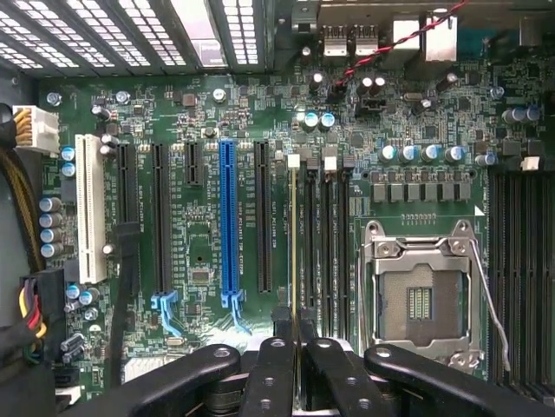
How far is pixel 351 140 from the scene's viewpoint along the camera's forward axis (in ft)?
0.685

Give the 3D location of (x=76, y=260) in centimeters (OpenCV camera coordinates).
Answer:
(-12.2, 2.9, 20.6)

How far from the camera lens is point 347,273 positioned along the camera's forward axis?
210 millimetres

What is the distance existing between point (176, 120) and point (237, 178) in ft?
0.169

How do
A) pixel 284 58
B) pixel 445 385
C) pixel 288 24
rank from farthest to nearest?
1. pixel 284 58
2. pixel 288 24
3. pixel 445 385

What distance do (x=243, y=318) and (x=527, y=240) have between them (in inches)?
7.20

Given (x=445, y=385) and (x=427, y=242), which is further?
(x=427, y=242)

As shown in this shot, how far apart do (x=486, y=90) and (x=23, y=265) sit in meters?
0.302

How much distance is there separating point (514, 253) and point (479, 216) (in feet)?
0.103

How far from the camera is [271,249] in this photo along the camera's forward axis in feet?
0.690

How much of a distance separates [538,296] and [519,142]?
9.7 cm

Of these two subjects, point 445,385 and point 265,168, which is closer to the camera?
point 445,385

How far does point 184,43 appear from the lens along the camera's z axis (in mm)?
170

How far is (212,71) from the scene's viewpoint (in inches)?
8.10

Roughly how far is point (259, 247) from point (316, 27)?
129mm

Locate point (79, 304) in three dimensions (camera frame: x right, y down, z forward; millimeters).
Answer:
(-120, 56, 205)

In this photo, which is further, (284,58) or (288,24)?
(284,58)

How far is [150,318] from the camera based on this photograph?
212 millimetres

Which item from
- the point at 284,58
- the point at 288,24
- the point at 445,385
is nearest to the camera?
the point at 445,385

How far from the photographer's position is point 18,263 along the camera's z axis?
198 millimetres

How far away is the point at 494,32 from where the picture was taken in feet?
0.642

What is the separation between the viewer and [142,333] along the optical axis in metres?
0.212

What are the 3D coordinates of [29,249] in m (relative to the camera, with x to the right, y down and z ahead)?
(-0.148, 0.022, 0.202)
